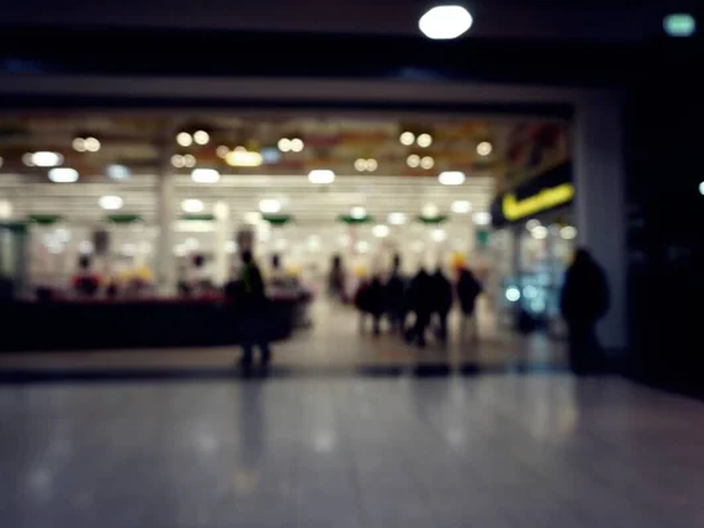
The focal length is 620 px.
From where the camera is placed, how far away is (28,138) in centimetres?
1424

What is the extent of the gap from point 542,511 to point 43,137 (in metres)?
14.2

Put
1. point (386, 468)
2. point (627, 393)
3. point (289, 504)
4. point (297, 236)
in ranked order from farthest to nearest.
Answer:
1. point (297, 236)
2. point (627, 393)
3. point (386, 468)
4. point (289, 504)

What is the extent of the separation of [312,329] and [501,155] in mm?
5983

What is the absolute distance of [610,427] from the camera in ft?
16.2

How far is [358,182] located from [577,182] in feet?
31.3

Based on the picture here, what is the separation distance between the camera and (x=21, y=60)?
22.9ft

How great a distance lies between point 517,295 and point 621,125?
5263mm

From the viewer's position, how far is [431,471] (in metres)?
3.83

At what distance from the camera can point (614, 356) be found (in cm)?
865

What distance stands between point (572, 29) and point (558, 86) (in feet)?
5.41

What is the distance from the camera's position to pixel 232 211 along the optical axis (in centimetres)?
2265

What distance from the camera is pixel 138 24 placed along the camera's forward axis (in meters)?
6.64

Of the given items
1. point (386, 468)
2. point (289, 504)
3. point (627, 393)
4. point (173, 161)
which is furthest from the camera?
point (173, 161)

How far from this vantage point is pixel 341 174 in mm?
16748

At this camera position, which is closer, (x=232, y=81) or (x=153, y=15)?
(x=153, y=15)

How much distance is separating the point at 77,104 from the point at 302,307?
774cm

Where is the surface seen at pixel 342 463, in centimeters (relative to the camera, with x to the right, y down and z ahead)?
(-6, 130, 400)

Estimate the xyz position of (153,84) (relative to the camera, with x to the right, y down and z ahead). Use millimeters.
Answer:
(-2638, -2382, 8133)

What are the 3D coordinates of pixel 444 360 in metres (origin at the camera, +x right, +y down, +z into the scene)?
(1.34, 1.39, 8.89)

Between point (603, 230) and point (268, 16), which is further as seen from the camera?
point (603, 230)

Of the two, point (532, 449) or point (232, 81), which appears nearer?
point (532, 449)

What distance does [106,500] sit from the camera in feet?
10.9
